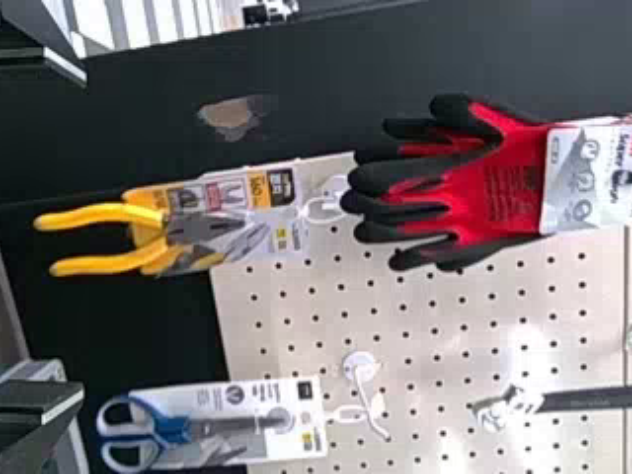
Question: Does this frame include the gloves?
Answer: yes

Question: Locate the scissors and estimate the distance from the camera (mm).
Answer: (194, 431), 371 mm

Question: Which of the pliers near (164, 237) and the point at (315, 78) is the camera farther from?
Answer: Between the pliers near (164, 237) and the point at (315, 78), the greater distance from the camera belongs to the point at (315, 78).

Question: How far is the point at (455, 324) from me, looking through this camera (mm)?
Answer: Along the camera's viewing axis, the point at (455, 324) is 433 mm out.

